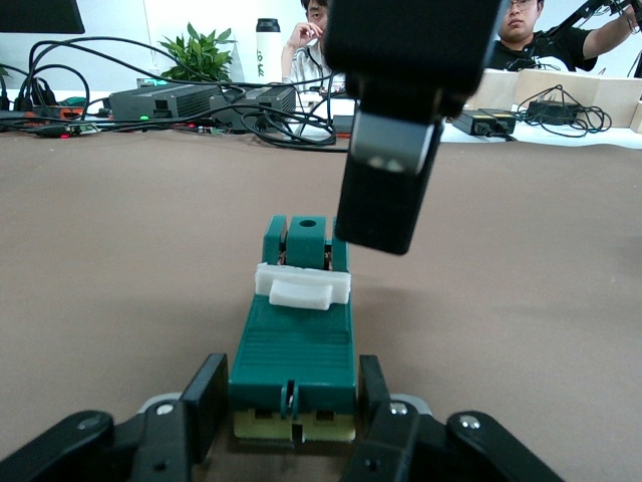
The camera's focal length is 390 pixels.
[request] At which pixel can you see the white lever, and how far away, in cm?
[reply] (303, 285), 15.4 centimetres
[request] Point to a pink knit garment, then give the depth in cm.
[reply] pink knit garment not found
